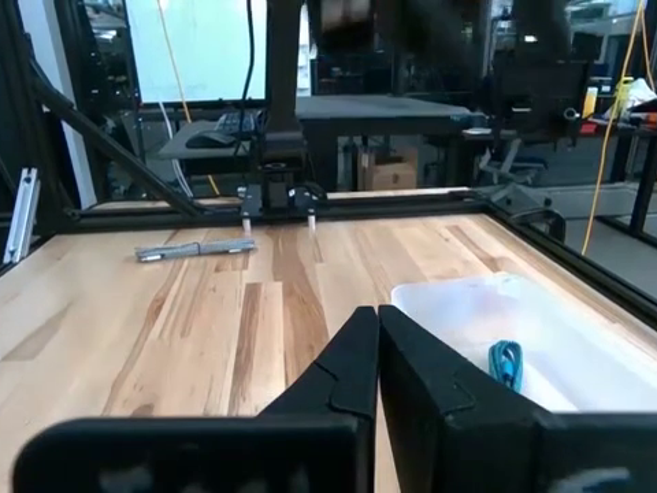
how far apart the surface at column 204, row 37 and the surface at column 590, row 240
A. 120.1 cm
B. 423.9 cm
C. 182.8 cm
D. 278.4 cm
D. 278.4 cm
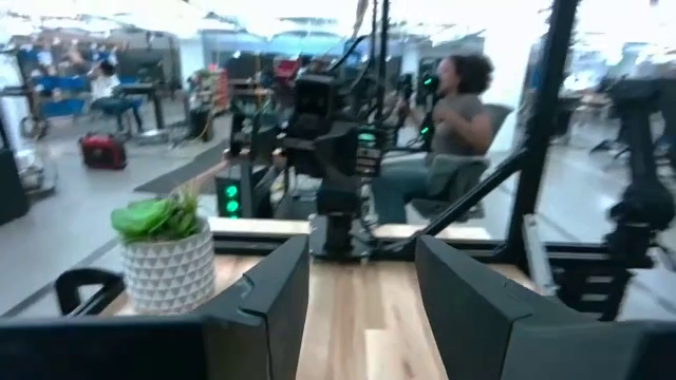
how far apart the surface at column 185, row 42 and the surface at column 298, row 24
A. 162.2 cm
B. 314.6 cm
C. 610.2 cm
A. 162.2 cm
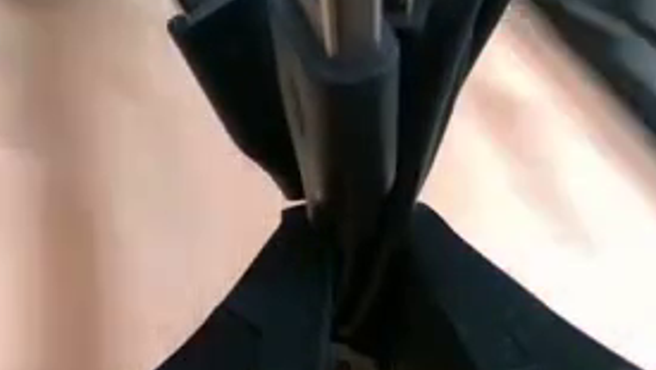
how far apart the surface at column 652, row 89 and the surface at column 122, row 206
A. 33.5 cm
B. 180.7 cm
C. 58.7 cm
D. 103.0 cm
A. 33.5 cm
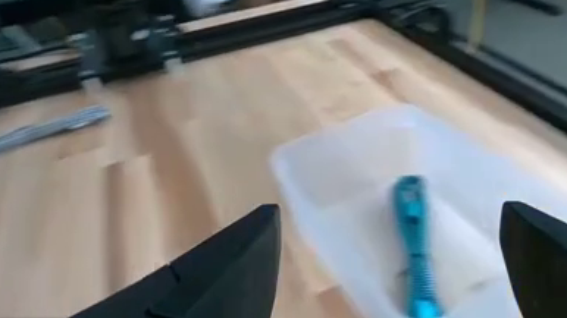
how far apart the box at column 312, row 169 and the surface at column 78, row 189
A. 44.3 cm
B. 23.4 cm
B. 23.4 cm
